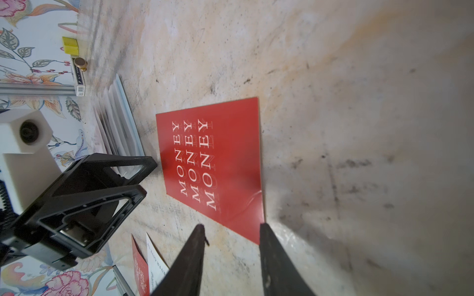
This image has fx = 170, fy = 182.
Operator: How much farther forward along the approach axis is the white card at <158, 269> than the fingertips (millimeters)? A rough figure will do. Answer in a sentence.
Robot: The approach depth from the fingertips to the white card at <158, 269> is about 88 millimeters.
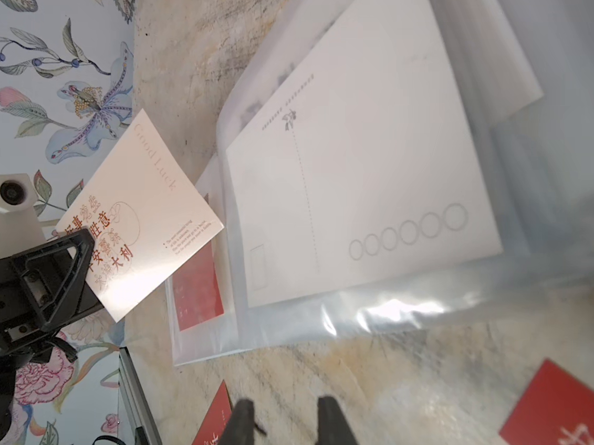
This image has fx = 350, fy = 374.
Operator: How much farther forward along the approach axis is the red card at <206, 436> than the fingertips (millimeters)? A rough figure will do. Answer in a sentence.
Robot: The approach depth from the fingertips to the red card at <206, 436> is about 153 millimeters.
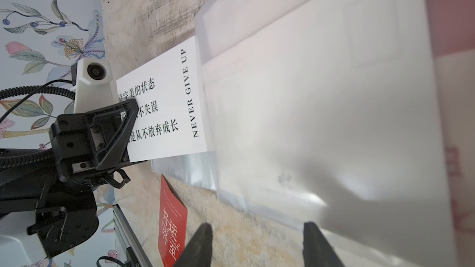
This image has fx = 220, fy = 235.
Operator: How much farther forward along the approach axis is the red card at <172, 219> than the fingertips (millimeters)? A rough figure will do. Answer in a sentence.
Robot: The approach depth from the fingertips to the red card at <172, 219> is about 156 millimeters.
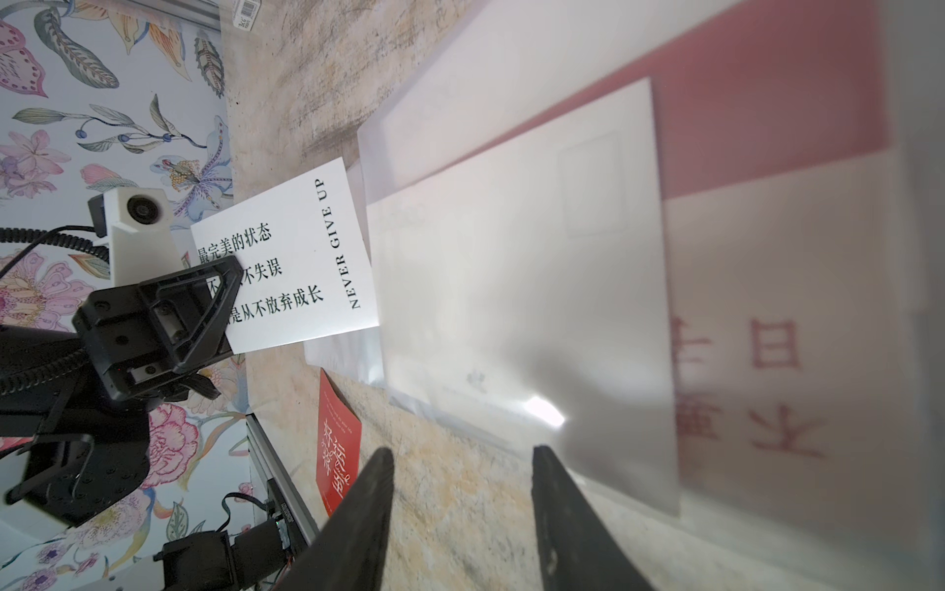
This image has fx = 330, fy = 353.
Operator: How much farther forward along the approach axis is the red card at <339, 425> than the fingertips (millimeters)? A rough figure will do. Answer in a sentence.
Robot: The approach depth from the fingertips to the red card at <339, 425> is about 158 millimeters.
